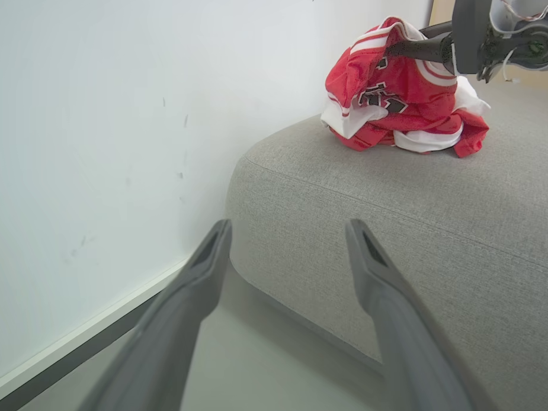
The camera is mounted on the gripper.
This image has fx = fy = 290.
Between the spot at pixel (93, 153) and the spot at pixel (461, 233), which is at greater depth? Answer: the spot at pixel (93, 153)
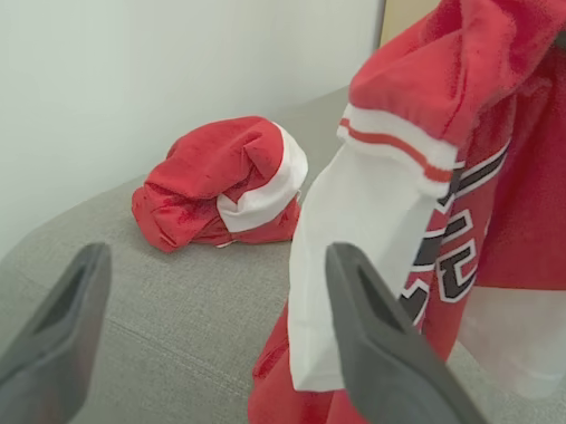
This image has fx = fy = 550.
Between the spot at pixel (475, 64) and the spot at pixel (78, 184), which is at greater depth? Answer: the spot at pixel (78, 184)
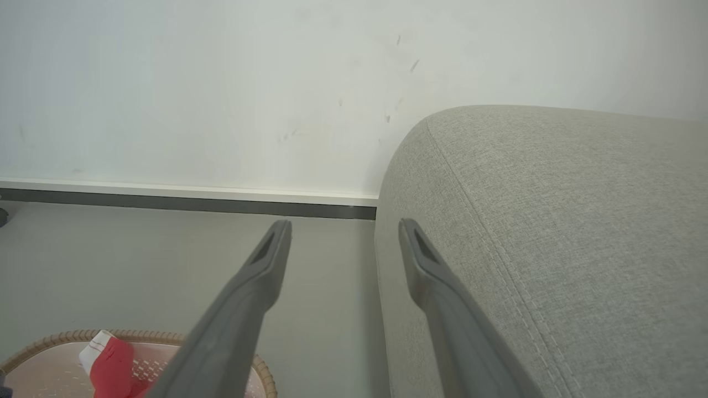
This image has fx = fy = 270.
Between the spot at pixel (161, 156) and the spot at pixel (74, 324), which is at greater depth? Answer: the spot at pixel (161, 156)
